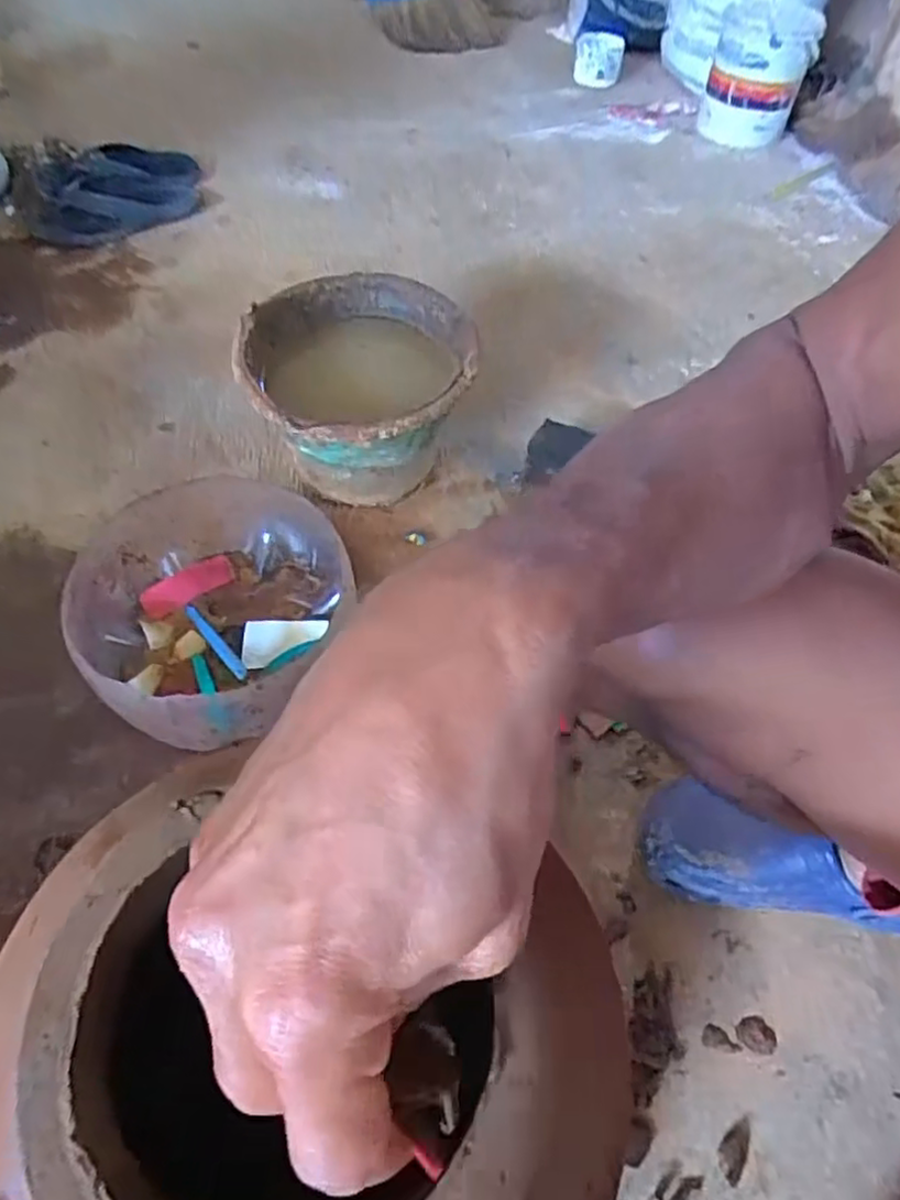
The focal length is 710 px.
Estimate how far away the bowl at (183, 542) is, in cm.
67.8
